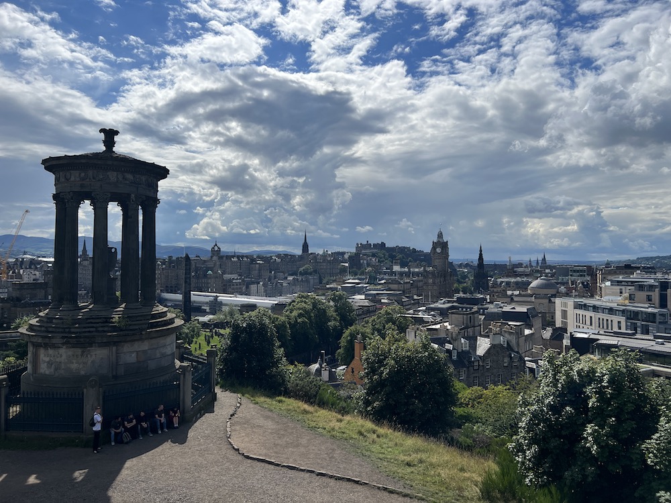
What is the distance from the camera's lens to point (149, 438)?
58.0 feet

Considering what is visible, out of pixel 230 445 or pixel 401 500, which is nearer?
pixel 401 500

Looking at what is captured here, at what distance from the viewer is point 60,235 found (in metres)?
22.7

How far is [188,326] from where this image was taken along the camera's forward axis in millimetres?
77625

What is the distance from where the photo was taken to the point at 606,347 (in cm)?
4816

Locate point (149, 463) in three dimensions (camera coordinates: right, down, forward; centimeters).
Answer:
(-603, 686, 1541)

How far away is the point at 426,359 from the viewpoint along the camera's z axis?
88.2ft

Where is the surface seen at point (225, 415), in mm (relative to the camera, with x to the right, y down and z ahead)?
(-4825, 7215, 20906)

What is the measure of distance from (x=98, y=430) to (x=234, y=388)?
11.0 metres

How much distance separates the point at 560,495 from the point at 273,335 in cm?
2418

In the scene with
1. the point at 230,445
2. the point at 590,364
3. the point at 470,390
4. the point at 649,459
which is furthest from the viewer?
the point at 470,390

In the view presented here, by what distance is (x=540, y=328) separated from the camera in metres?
77.2

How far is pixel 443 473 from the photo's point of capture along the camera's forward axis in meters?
15.1

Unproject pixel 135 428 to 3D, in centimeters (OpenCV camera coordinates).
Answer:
(-747, 661, 1778)

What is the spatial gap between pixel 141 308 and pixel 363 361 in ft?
42.9

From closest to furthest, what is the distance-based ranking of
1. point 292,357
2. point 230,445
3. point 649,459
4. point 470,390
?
point 649,459 → point 230,445 → point 470,390 → point 292,357

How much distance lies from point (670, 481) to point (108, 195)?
23.4 m

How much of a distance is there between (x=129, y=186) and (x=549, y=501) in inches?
836

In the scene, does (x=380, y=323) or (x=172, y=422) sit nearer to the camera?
(x=172, y=422)

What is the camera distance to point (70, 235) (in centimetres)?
2267

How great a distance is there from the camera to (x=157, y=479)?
559 inches

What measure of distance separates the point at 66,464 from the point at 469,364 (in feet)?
136

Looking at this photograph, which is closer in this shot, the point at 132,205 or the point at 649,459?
the point at 649,459
